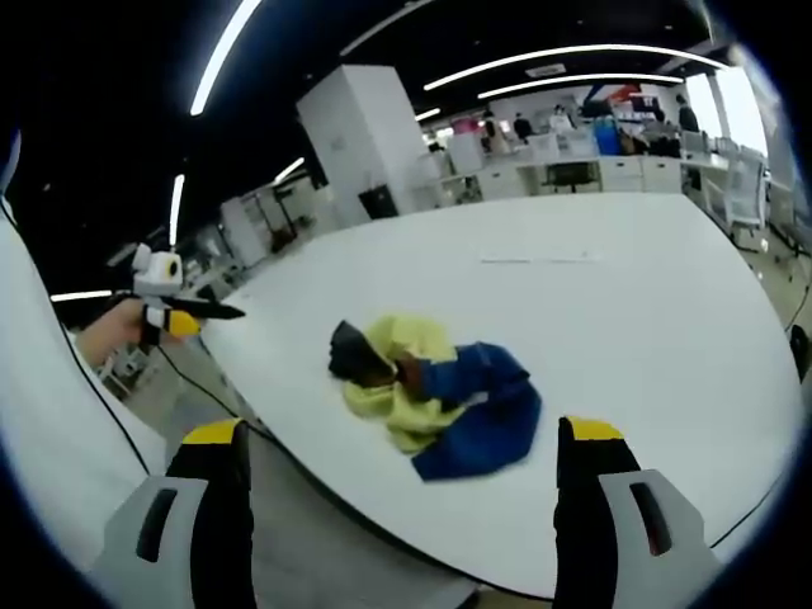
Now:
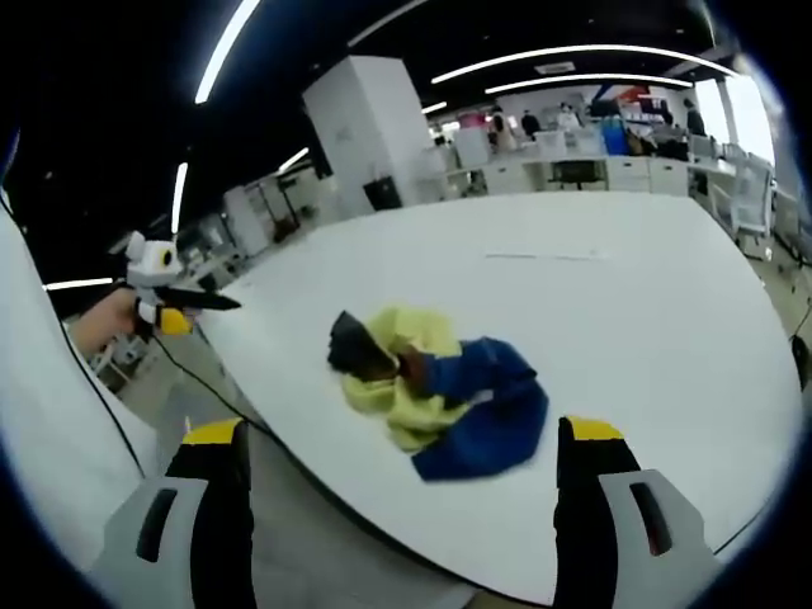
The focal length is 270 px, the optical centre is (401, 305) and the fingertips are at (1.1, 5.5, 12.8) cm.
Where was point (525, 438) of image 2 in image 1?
[520, 437]
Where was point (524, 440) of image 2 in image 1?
[518, 440]
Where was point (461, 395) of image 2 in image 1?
[457, 397]
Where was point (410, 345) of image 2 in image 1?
[407, 352]
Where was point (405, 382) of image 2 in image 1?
[403, 387]
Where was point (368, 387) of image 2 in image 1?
[368, 393]
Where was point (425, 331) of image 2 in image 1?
[421, 338]
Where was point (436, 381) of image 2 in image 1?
[433, 385]
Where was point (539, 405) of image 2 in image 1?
[533, 405]
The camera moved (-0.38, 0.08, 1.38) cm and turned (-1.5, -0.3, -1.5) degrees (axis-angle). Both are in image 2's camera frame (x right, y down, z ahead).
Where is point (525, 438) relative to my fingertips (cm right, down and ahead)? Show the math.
Same point in image 1: (520, 437)
Lens distortion: too large to triangulate
Depth by eye: about 22.6 cm
Right of the camera: about 12.5 cm
Down from the camera: about 13.3 cm
From the fingertips = (right, down, depth) - fingertips = (12.5, 13.3, 22.6) - (1.1, 5.5, 12.8) = (11.4, 7.8, 9.8) cm
Between the fingers? no
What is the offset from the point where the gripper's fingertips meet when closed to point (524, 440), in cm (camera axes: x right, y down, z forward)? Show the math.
Same point in image 1: (518, 440)
Lens distortion: too large to triangulate
Depth by eye: about 22.5 cm
Right of the camera: about 12.3 cm
Down from the camera: about 13.5 cm
From the fingertips = (right, down, depth) - fingertips = (12.3, 13.5, 22.5) - (1.1, 5.5, 12.8) = (11.2, 8.0, 9.7) cm
Between the fingers? no
